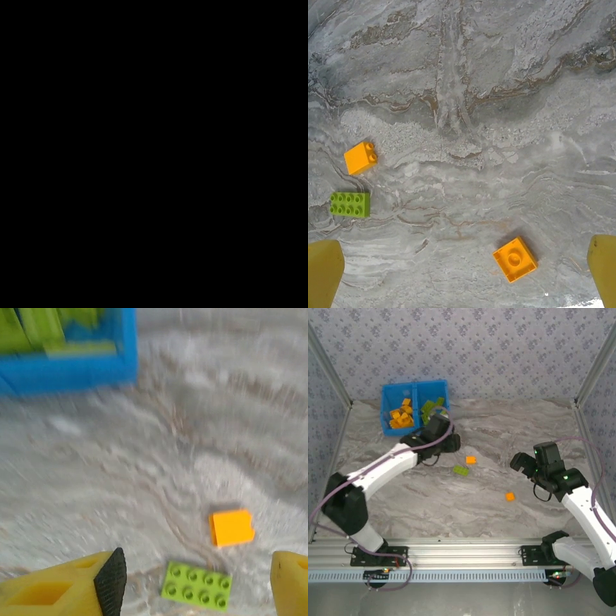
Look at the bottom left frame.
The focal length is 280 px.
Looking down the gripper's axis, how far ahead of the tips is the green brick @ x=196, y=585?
Approx. 0.112 m

